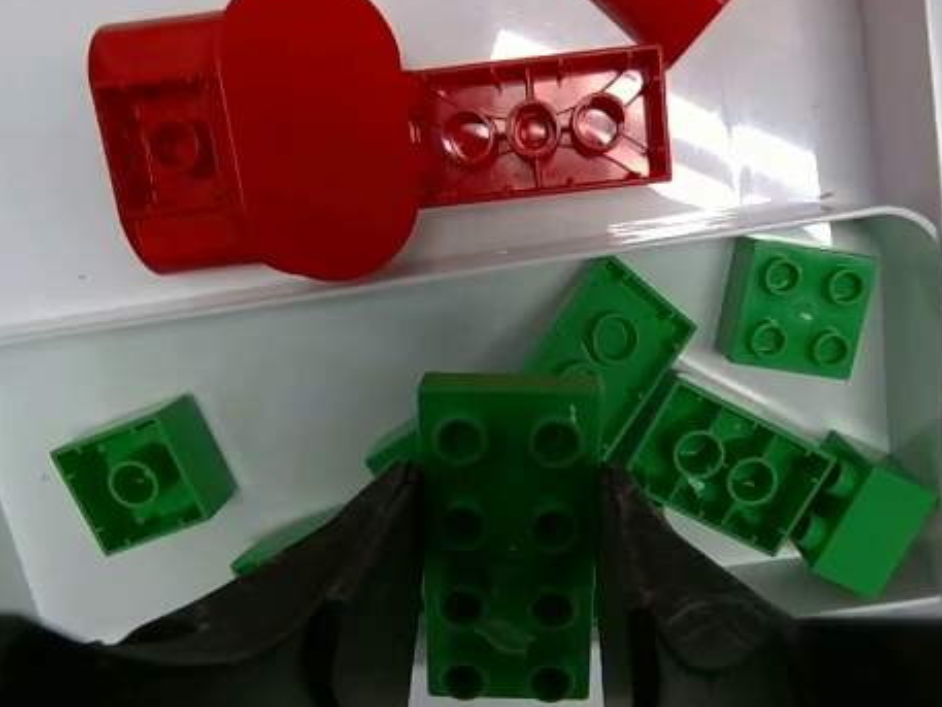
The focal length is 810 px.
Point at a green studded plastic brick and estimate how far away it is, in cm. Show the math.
Position in the image: (151, 477)
Edge pixels: (123, 423), (170, 533)
Size in the image = √((170 - 123)² + (533 - 423)²) = 120 px
True size ≈ 3.2 cm
Distance from the camera = focal length · true size / size in the image = 810 · 3.2 / 120 = 21.6 cm
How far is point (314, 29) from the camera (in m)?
0.165
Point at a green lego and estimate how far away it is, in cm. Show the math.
Position in the image: (796, 297)
Edge pixels: (785, 369), (806, 247)
Size in the image = √((806 - 785)² + (369 - 247)²) = 124 px
True size ≈ 3.1 cm
Distance from the camera = focal length · true size / size in the image = 810 · 3.1 / 124 = 20.2 cm
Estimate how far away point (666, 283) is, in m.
0.219
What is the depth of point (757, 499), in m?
0.211
